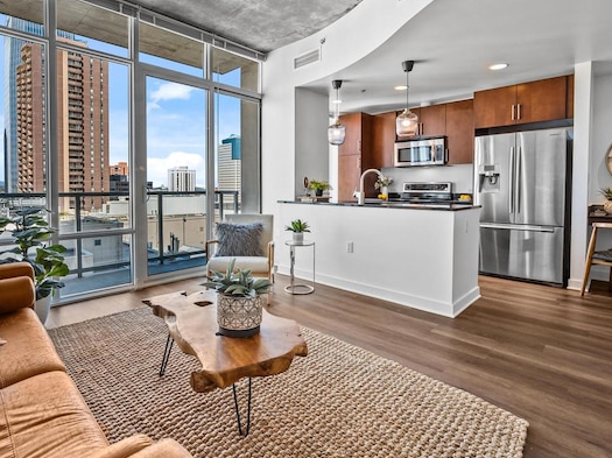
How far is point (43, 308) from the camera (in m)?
2.866
